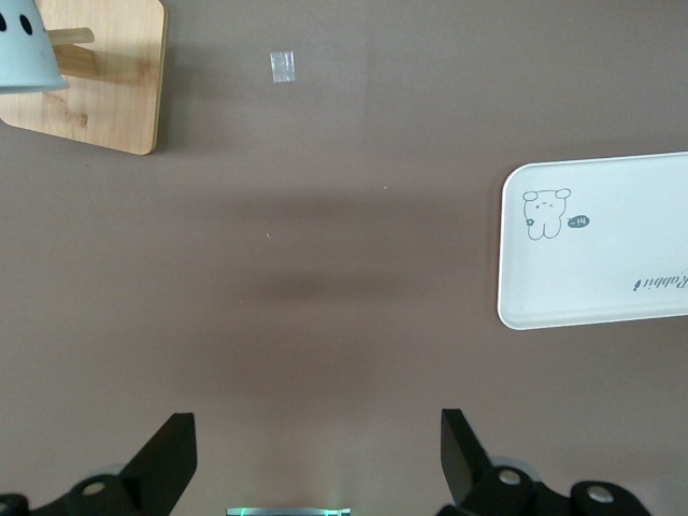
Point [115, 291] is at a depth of 522 millimetres.
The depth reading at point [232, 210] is 499 millimetres.
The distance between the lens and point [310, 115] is 472 millimetres.
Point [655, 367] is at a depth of 593 millimetres.
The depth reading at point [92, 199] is 488 millimetres.
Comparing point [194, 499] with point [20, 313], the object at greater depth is point [194, 499].
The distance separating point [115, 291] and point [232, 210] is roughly 186 millimetres.
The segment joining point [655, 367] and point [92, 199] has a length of 783 millimetres.
